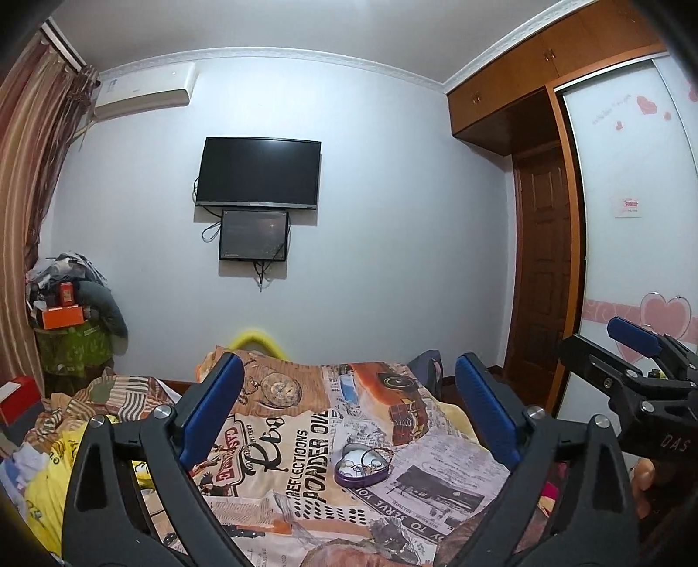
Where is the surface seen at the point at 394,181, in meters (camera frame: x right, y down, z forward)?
(0.308, -0.680, 1.731)

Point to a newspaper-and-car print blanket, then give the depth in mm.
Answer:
(306,441), 496 mm

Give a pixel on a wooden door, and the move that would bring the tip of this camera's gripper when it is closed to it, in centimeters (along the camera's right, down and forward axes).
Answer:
(545,271), offset (154.8, -11.5, 157.2)

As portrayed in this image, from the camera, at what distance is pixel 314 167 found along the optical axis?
4.931 feet

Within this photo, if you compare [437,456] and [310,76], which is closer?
[437,456]

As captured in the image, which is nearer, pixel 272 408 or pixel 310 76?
pixel 272 408

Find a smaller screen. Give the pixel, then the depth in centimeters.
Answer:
[254,236], 143.1 centimeters

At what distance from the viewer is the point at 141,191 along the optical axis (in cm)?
124.9

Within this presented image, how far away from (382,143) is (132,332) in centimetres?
211.0

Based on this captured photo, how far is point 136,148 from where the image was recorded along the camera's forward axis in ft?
3.925

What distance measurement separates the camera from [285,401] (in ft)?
2.371

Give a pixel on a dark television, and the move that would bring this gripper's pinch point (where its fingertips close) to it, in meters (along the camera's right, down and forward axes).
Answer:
(258, 173), offset (-0.526, -0.659, 1.280)

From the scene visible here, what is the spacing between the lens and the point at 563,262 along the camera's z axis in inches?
60.12

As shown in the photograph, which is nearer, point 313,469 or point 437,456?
point 313,469

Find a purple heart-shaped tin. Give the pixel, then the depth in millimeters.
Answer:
(361,466), 420 millimeters

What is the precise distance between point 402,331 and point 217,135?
1.818 metres

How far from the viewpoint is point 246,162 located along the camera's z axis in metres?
1.382

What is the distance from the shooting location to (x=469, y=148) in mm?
1909

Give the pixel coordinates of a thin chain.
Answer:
[384,450]

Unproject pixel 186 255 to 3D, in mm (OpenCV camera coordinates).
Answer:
(-975, -152, 1385)

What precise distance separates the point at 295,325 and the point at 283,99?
1513 millimetres

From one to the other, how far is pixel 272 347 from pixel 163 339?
725 mm

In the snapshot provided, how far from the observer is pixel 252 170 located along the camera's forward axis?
1397 mm
